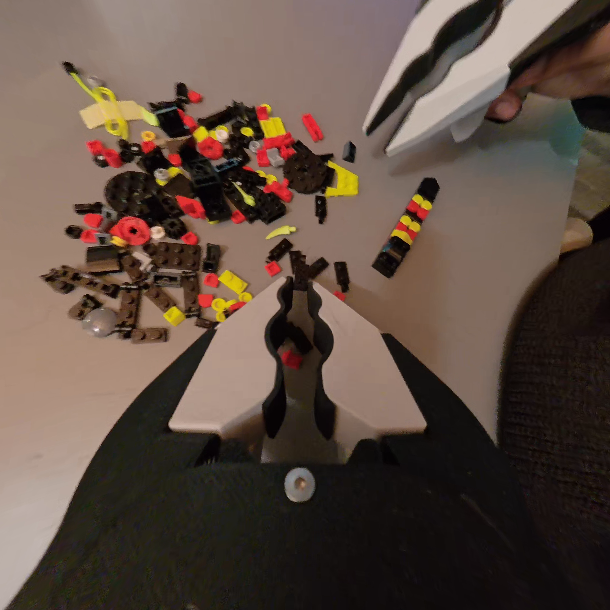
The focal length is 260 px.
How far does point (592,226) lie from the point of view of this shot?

11.3 inches

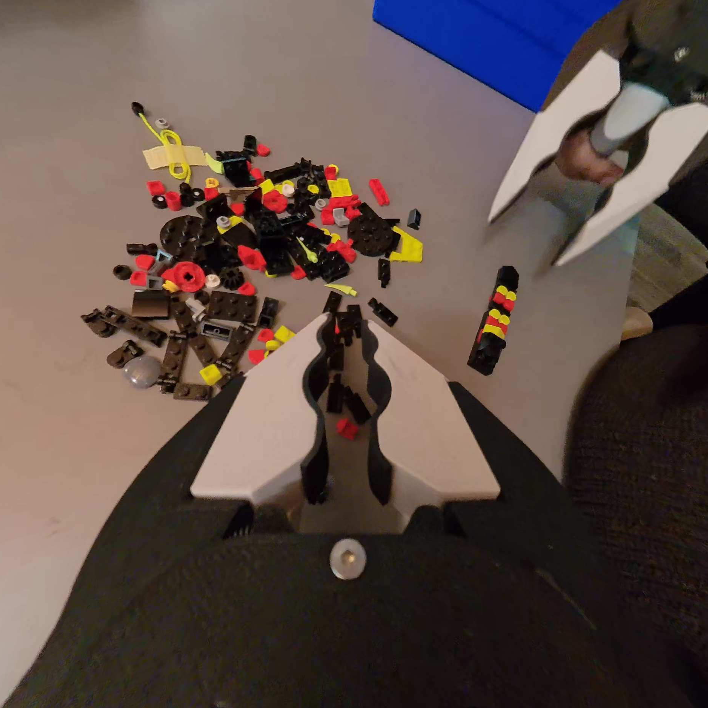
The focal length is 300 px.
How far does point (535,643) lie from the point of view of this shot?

1.7 inches

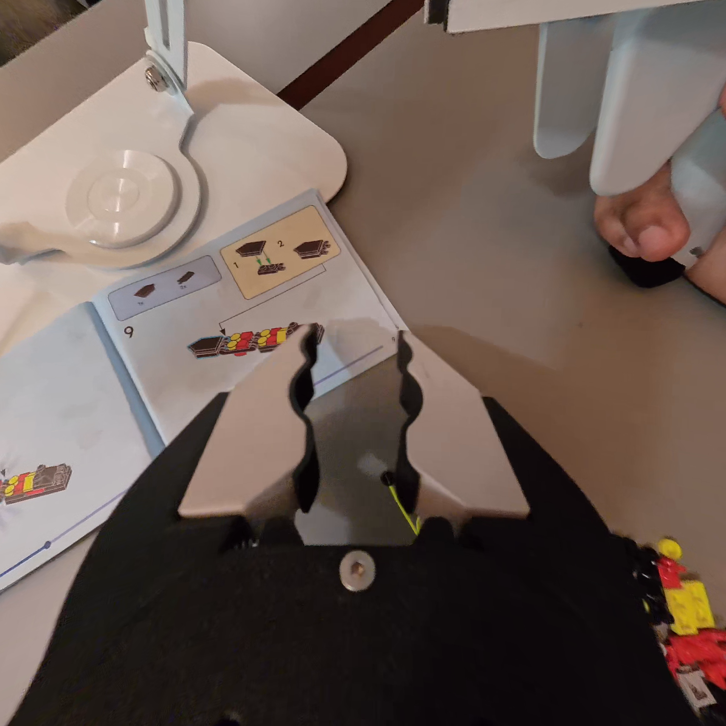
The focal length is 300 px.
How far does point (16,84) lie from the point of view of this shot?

8.0 inches

